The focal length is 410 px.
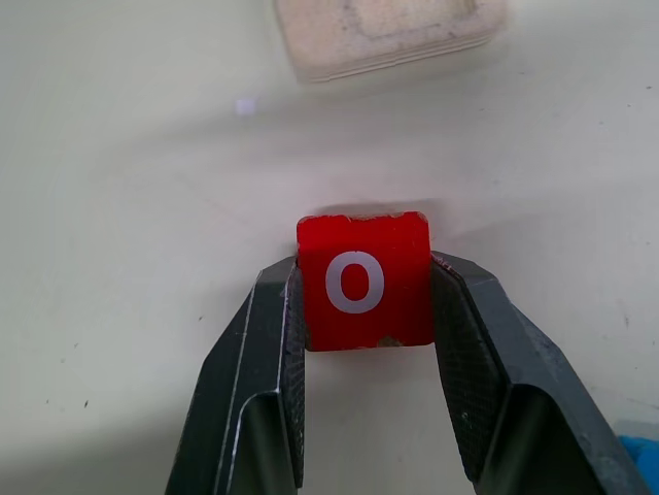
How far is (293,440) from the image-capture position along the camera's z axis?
68 mm

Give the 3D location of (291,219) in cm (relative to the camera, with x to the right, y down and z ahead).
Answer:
(-0.9, -0.8, 11.0)

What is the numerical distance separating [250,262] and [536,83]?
9.3 centimetres

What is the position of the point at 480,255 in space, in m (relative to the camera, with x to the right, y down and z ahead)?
(0.042, 0.002, 0.108)

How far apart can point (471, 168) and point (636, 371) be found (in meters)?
0.067

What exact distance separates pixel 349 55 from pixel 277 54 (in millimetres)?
20

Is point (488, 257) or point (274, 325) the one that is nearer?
point (274, 325)

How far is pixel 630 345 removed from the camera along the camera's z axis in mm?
104

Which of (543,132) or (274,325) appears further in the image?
(543,132)

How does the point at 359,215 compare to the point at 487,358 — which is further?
the point at 359,215

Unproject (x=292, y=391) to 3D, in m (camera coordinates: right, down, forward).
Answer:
(-0.005, 0.024, 0.068)

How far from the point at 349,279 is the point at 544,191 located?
0.061m

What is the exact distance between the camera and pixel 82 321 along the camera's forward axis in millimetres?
107

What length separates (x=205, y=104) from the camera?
112 millimetres

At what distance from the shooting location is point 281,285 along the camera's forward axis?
7.9 centimetres

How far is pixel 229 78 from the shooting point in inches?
4.42

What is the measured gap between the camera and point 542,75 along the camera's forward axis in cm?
11.2

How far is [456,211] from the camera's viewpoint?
110 mm

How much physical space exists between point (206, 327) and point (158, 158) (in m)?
0.048

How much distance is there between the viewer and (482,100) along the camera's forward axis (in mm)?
111
